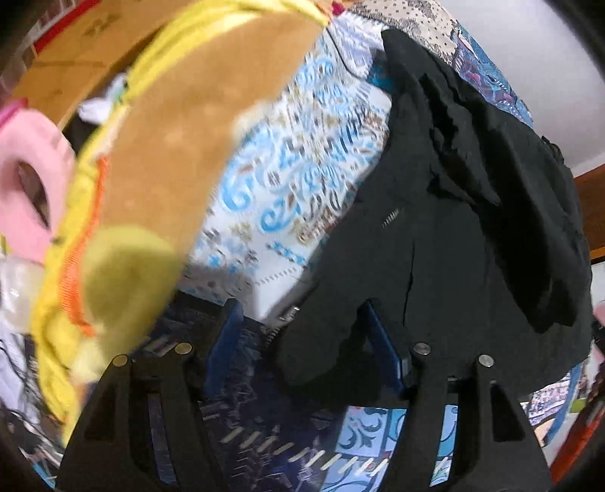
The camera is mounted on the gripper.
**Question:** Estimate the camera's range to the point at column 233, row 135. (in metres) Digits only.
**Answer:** 0.117

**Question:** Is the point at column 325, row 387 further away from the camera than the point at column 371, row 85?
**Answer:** no

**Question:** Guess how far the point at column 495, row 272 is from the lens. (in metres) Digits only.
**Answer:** 0.158

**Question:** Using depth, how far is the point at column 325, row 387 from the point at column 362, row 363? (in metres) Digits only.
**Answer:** 0.024

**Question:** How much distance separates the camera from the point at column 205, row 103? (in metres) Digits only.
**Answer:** 0.109

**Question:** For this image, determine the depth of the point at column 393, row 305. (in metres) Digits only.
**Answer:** 0.140

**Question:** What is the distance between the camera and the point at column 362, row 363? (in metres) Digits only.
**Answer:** 0.111

